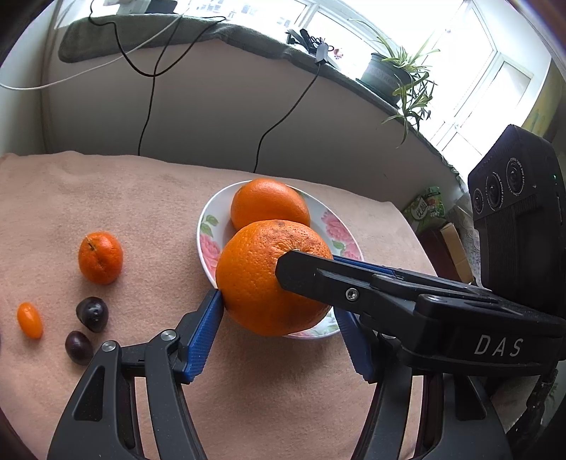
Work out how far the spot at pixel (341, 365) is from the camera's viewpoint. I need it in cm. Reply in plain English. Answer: From the viewpoint of this photo, the spot at pixel (341, 365) is 17.4 cm away.
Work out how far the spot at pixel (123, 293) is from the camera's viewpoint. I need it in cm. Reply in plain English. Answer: From the viewpoint of this photo, the spot at pixel (123, 293) is 13.6 cm away.
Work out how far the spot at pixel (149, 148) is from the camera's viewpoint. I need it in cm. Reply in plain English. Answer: From the viewpoint of this photo, the spot at pixel (149, 148) is 33.5 cm away.
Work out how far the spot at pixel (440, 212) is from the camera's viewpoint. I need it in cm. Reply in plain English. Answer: From the viewpoint of this photo, the spot at pixel (440, 212) is 68.4 cm away.
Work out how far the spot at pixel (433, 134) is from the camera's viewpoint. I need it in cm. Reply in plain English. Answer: From the viewpoint of this photo, the spot at pixel (433, 134) is 148.1 cm away.
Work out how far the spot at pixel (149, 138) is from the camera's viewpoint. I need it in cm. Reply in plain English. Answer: From the viewpoint of this photo, the spot at pixel (149, 138) is 32.0 cm away.
